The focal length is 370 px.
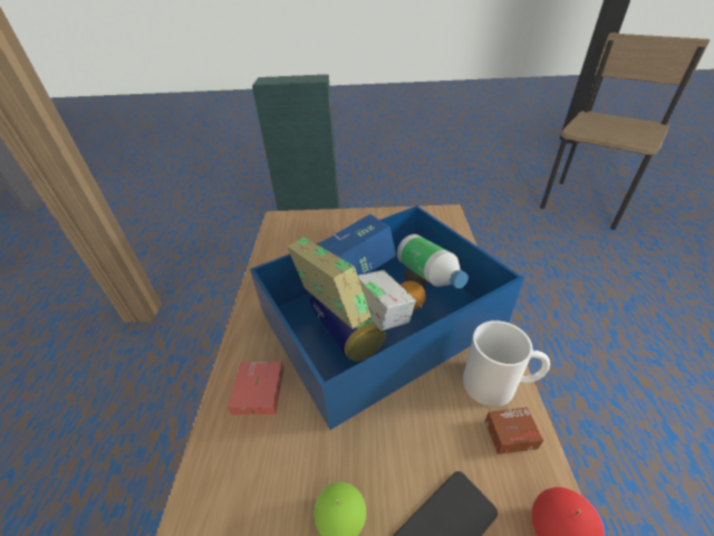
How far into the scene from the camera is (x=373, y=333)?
63.4cm

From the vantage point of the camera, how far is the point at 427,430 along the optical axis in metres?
0.574

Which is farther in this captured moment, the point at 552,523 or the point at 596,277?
the point at 596,277

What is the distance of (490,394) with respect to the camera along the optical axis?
58.0cm

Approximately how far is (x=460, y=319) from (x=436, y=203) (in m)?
1.818

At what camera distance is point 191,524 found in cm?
49.1

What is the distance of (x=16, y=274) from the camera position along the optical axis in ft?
6.414

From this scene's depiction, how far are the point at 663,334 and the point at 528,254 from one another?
2.115ft

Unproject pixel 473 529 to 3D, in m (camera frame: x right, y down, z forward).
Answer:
(0.147, 0.330, 0.467)

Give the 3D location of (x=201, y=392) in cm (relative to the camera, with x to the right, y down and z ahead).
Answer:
(-57.8, 46.2, 137.8)

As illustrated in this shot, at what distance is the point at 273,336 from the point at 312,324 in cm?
7.9

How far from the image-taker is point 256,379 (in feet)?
2.059

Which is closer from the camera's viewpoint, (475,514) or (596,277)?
(475,514)

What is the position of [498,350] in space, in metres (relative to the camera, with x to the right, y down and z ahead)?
(0.239, 0.139, 0.628)

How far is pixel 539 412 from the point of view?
23.19 inches

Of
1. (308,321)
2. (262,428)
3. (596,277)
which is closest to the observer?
(262,428)

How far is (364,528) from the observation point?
0.480 metres

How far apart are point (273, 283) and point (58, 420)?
117.5 cm

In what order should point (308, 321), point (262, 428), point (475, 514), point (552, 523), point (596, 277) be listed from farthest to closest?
point (596, 277) > point (308, 321) > point (262, 428) > point (475, 514) > point (552, 523)

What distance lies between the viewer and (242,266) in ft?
6.338

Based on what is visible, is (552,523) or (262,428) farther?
(262,428)

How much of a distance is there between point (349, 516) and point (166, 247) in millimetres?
1999
